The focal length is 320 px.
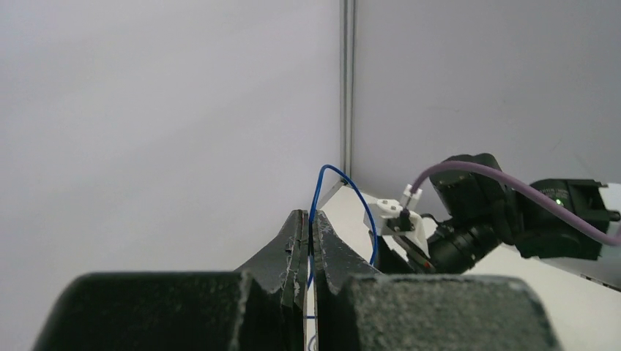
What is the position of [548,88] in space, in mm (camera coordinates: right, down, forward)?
(430, -166, 580)

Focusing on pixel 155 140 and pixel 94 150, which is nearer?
pixel 94 150

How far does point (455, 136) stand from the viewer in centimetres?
73.1

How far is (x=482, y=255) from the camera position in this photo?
35.6cm

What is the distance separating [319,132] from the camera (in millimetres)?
815

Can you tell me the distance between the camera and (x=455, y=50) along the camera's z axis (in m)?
0.638

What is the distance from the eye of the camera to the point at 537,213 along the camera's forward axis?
311 mm

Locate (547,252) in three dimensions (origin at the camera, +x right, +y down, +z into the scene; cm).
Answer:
(23.3, 7.5, 31.4)

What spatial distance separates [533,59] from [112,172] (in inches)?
28.12

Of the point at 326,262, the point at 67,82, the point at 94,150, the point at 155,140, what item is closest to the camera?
the point at 326,262

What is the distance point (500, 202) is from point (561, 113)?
1.307 ft

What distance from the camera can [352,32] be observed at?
73.4 cm

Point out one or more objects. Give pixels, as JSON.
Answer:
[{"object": "thin blue wire", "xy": [355, 188]}]

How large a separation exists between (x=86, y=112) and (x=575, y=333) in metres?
0.879

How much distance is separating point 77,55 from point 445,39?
0.618 m

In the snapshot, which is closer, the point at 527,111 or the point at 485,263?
the point at 527,111

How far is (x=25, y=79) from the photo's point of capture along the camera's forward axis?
12.33 inches

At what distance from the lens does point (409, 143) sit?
0.812 metres
